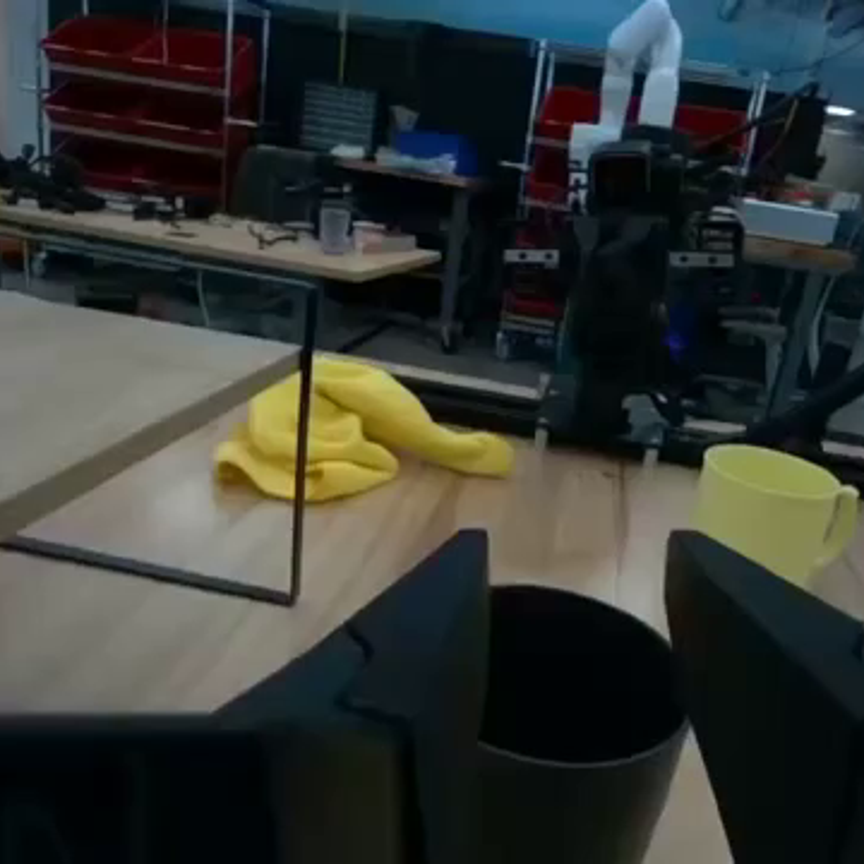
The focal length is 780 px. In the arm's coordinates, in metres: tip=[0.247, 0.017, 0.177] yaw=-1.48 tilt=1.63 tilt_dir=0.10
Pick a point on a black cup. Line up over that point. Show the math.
Black cup: at (565, 706)
Going straight down, the gripper lands: below the picture
Error right in the picture: about 0.017 m
Error up in the picture: about 0.103 m
Picture right, in the arm's axes = (cos(yaw), sin(yaw)) = (cos(-1.48), sin(-1.48)) = (0.091, -0.996)
Picture up, in the arm's axes = (-sin(yaw), cos(yaw)) = (0.996, 0.091)
Move = error right * picture right + error up * picture up = 0.017 * (0.091, -0.996) + 0.103 * (0.996, 0.091) = (0.104, -0.008) m
Target = tip + move = (0.247, 0.017) + (0.104, -0.008) = (0.351, 0.009) m
Length of the move = sqrt(0.104^2 + (-0.008)^2) = 0.104 m
Lined up before moving (within 0.02 m)? 0.104 >= 0.02, so no
